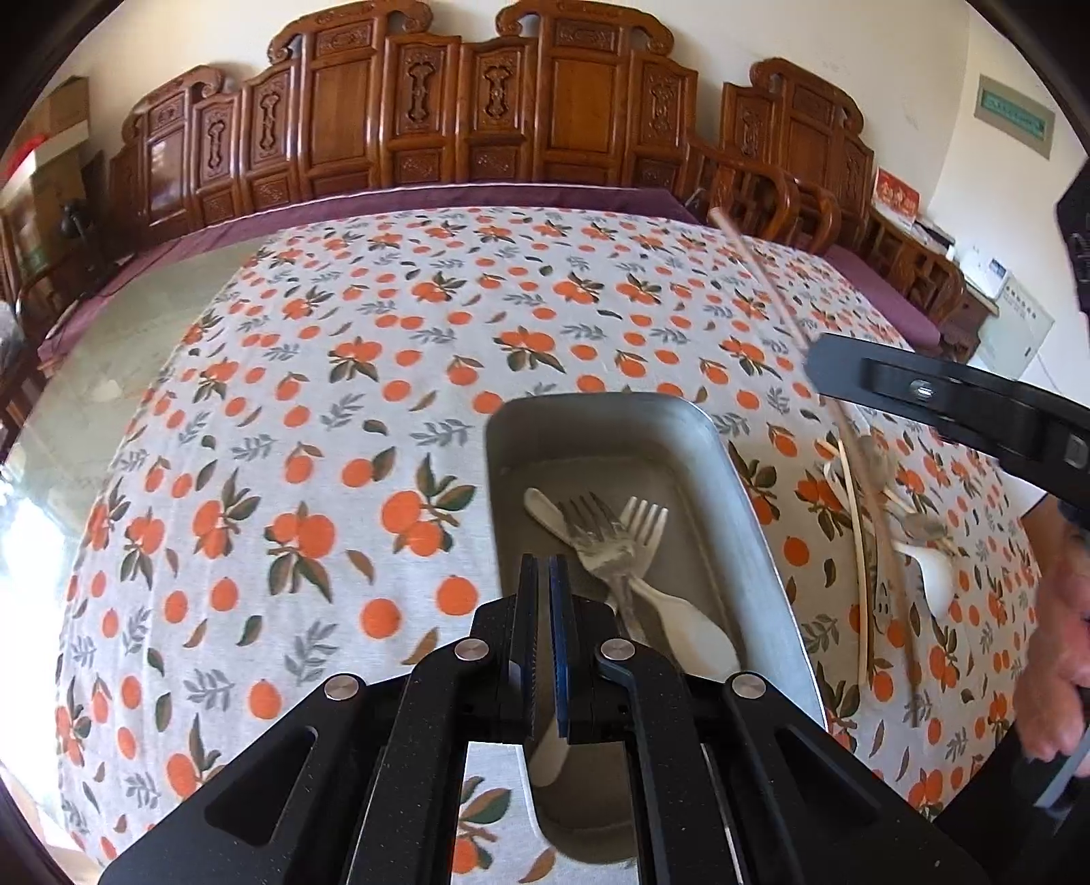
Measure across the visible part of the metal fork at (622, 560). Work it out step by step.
Real span ≈ 2.3 cm
Edge pixels: (597, 577), (636, 552)
Apparent span = √((636 − 597)² + (577 − 552)²) = 46 px
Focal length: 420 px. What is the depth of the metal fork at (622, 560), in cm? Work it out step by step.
Distance = focal length × real span / apparent span = 420 × 2.3 / 46 = 21.0 cm
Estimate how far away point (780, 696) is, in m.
0.061
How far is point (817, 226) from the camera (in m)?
0.676
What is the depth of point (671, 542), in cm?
22.7
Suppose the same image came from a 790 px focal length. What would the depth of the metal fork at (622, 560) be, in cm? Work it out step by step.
Distance = focal length × real span / apparent span = 790 × 2.3 / 46 = 39.5 cm
